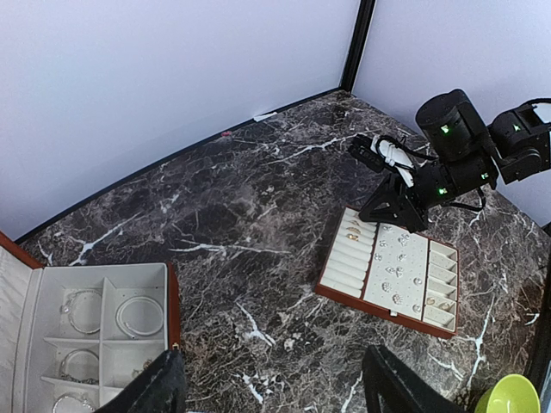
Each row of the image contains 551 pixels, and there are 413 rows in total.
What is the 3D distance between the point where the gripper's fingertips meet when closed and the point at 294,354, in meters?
0.260

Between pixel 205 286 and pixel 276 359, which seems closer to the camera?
pixel 276 359

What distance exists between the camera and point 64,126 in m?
0.358

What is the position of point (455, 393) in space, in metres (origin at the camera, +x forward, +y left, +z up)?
(0.283, -0.248, -0.246)

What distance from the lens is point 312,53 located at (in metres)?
0.663

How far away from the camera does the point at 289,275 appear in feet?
1.288

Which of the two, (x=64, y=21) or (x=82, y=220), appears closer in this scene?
(x=64, y=21)

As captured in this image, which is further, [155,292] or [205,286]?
[205,286]

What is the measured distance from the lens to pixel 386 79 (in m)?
0.752

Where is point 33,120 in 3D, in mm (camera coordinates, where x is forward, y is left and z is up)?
(314, 333, 123)

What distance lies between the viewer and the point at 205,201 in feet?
1.521

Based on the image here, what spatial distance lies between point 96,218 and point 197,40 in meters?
0.337

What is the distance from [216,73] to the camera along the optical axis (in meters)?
0.513

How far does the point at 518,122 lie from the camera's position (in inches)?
9.51

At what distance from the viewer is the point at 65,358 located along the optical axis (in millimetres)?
271

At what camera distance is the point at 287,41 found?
1.905 ft

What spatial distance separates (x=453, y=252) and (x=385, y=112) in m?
0.534

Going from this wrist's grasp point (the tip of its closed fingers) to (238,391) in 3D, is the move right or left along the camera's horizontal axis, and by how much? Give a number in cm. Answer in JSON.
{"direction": "left", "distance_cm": 3.6}

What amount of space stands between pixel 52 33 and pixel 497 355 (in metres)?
0.773

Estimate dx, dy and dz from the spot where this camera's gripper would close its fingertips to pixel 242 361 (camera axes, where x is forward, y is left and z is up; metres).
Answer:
(0.217, 0.032, -0.124)

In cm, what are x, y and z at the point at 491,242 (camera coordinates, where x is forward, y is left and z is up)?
(46.2, -43.7, -6.7)

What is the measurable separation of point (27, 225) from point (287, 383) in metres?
0.473

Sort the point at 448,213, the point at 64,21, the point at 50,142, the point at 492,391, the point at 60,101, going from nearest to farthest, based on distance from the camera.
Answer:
the point at 492,391, the point at 64,21, the point at 60,101, the point at 50,142, the point at 448,213

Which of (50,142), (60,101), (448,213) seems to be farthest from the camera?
(448,213)

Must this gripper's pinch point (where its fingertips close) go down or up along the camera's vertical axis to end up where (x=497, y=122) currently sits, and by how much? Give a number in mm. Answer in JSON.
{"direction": "up", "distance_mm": 154}

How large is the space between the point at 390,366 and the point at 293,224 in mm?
380

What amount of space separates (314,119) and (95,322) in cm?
59.4
